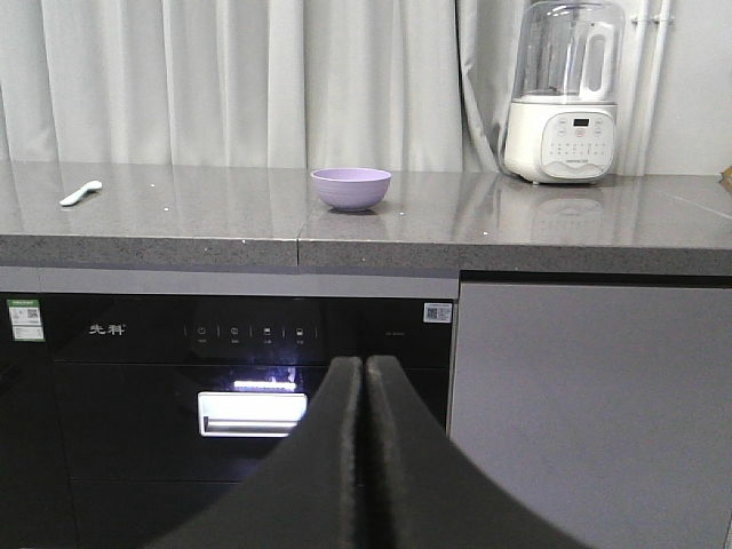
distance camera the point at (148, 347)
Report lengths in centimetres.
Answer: The camera is 84.9cm from the point at (148, 347).
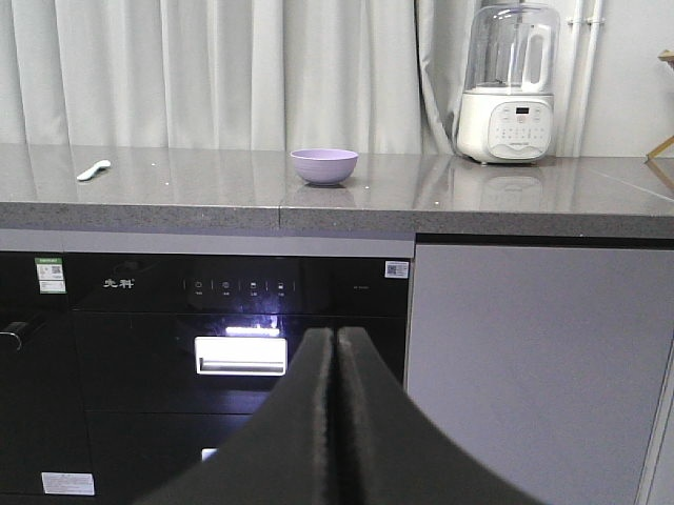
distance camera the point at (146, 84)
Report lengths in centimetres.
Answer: The camera is 143.9cm from the point at (146, 84).
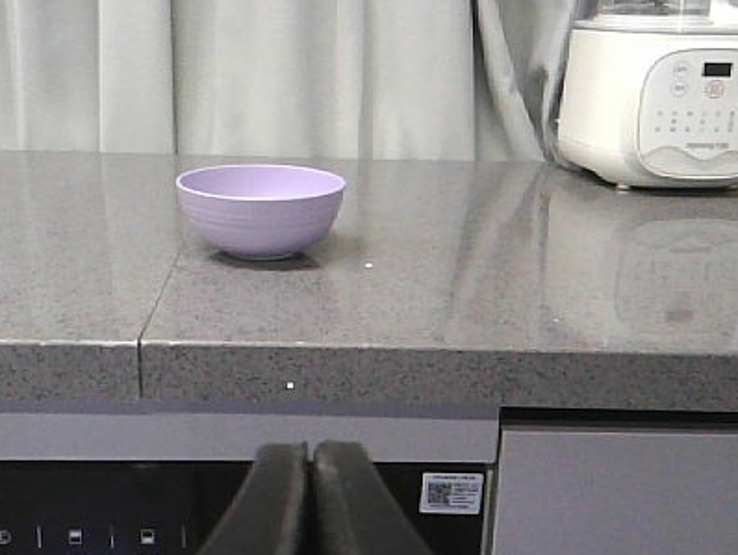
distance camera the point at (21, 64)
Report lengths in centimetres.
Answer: The camera is 111.4cm from the point at (21, 64).
